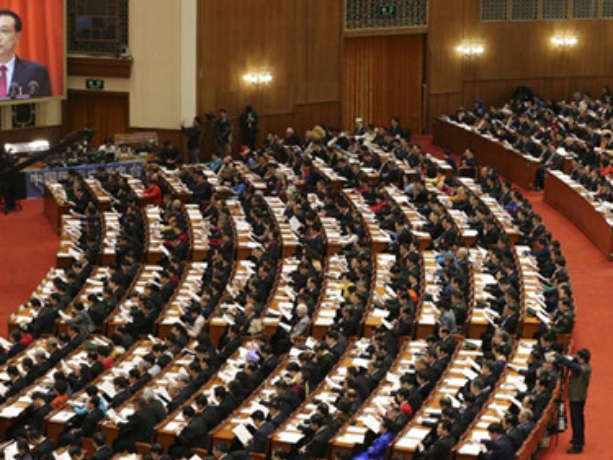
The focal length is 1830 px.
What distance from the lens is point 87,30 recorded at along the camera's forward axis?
37448 millimetres

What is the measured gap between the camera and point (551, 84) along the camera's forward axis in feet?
139

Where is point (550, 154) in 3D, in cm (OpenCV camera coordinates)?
(463, -143, 3470)

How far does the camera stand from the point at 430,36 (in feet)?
134

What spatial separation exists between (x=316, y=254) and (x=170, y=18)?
1048 centimetres

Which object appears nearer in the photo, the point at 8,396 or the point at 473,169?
the point at 8,396

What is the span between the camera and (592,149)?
3455 cm

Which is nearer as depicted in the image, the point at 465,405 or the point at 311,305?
the point at 465,405

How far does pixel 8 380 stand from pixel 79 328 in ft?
6.94

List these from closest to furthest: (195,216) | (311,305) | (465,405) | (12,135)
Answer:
1. (465,405)
2. (311,305)
3. (195,216)
4. (12,135)

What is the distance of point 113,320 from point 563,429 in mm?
6965

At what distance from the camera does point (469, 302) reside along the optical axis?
25012 millimetres

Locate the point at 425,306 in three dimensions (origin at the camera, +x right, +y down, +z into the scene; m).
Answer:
(1.62, 1.04, 24.77)

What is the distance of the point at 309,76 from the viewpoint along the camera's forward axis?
39.1 metres

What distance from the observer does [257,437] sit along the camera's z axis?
20160 millimetres

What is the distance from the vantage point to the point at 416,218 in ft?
97.7

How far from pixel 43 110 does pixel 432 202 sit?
390 inches

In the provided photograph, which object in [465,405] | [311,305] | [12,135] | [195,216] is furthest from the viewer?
[12,135]

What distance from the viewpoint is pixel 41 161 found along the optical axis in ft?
118

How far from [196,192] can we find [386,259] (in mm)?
6013

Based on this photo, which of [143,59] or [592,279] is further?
[143,59]

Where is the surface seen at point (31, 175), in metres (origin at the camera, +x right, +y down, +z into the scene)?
(-5.17, -1.02, 34.72)

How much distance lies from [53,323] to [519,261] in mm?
6845
